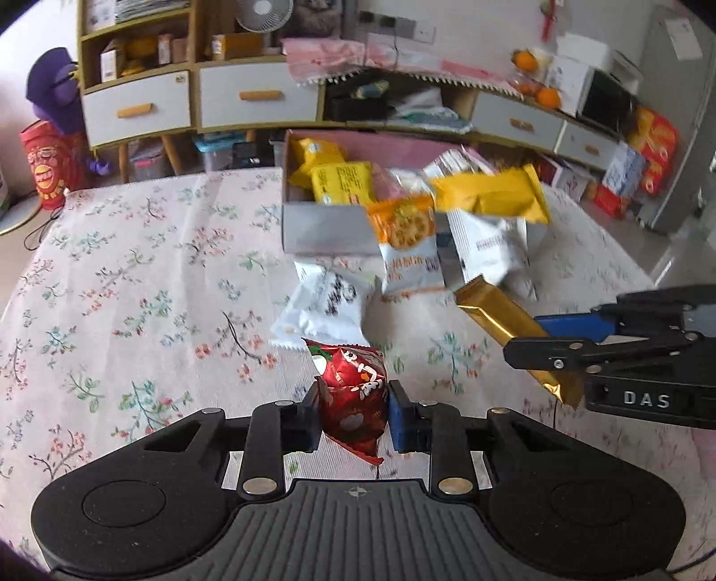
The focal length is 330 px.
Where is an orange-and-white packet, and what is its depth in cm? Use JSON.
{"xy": [410, 250], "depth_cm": 23.2}
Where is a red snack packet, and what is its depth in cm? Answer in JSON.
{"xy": [353, 384], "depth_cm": 12.8}
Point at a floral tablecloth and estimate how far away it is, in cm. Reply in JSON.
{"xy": [134, 291], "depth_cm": 22.2}
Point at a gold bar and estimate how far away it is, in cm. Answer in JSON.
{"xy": [497, 313], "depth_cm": 19.0}
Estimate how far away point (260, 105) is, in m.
0.837
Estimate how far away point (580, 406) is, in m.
0.195
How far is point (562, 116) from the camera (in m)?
1.053
